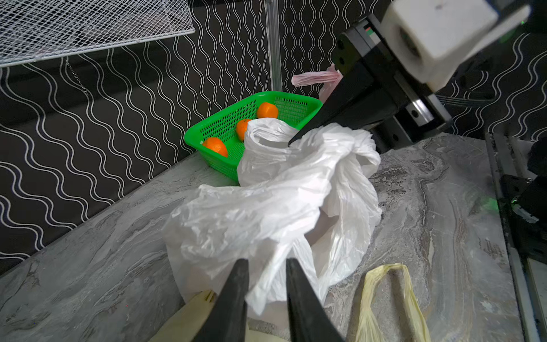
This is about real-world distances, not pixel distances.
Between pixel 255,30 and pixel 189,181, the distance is 60 cm.
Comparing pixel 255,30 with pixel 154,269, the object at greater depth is pixel 255,30.
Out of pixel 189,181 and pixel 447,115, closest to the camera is pixel 447,115.
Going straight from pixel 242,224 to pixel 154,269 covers 33 cm.
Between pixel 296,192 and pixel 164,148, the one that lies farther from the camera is pixel 164,148.
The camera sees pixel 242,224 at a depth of 11 cm.
